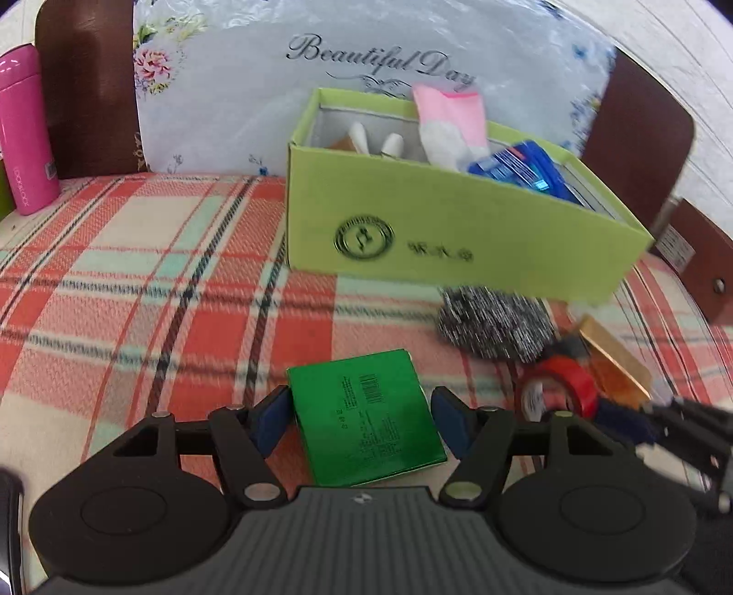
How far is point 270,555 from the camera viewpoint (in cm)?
4.3

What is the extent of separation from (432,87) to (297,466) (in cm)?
31.9

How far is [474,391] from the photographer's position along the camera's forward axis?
185 millimetres

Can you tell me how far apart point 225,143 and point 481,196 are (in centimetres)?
25.6

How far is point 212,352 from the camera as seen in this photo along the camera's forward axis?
0.564 ft

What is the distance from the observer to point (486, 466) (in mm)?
68

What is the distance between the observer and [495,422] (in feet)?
0.293

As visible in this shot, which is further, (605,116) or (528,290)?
(605,116)

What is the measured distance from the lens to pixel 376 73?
254 mm

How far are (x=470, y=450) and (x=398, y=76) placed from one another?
0.307 m

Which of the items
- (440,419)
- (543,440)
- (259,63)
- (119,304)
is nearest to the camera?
(543,440)

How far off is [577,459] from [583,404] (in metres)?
0.099

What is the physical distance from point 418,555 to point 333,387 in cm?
9.7

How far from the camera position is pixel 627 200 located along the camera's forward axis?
345 millimetres

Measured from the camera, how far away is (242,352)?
176mm

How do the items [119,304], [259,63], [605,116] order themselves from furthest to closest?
[605,116] > [259,63] > [119,304]

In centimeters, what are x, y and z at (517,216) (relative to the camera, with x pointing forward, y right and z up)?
(18.8, 9.5, 5.7)

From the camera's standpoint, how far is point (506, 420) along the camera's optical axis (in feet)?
0.294

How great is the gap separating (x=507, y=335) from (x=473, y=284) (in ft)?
0.224

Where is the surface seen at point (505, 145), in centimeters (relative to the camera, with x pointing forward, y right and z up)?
(29.7, 14.7, 16.9)

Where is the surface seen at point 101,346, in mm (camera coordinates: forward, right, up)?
(156, -153, -21)

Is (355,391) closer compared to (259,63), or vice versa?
(355,391)

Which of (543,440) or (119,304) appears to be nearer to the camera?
(543,440)
